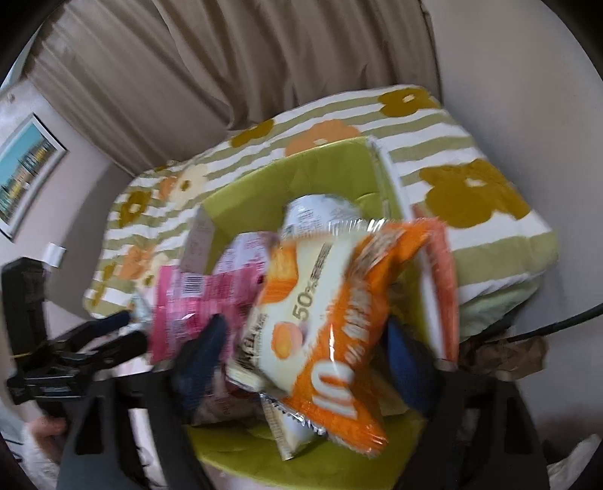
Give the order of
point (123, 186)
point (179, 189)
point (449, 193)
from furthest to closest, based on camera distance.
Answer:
point (123, 186)
point (179, 189)
point (449, 193)

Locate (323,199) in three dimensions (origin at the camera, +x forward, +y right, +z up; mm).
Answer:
(237, 23, 59)

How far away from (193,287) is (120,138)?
170.1 centimetres

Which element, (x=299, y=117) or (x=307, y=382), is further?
(x=299, y=117)

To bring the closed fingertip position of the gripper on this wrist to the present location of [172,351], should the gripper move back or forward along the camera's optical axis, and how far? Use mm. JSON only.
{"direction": "forward", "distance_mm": 55}

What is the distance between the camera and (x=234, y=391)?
0.20 m

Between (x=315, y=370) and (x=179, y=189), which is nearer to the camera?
(x=315, y=370)

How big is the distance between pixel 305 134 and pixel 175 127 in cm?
98.3

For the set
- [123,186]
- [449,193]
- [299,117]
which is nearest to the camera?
[449,193]

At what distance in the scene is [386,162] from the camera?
0.650ft

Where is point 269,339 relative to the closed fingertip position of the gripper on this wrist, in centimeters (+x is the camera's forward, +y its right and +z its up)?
(-2.4, -1.6, -0.3)

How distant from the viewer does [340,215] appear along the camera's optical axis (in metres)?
0.23

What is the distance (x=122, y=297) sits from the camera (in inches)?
29.85

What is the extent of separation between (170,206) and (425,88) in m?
1.45

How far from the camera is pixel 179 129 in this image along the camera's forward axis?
1.18 metres

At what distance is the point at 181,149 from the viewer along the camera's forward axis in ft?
4.37

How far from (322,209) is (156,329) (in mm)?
206

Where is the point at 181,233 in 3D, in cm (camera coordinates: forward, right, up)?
(84.5, -48.6, 9.3)

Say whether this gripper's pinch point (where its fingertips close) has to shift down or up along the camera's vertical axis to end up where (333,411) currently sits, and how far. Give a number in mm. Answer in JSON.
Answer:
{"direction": "down", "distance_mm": 30}

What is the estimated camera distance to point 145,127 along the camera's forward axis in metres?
1.13

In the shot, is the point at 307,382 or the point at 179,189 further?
the point at 179,189

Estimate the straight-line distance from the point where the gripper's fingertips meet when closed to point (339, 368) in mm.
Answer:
48

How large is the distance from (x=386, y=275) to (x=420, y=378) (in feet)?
0.16

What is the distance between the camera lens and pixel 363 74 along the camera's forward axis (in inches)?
35.68

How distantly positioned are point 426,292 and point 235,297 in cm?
16.6

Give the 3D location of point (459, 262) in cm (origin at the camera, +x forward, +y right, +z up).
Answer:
(35.9, 29.3, -1.1)

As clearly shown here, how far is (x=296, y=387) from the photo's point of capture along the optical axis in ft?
0.30
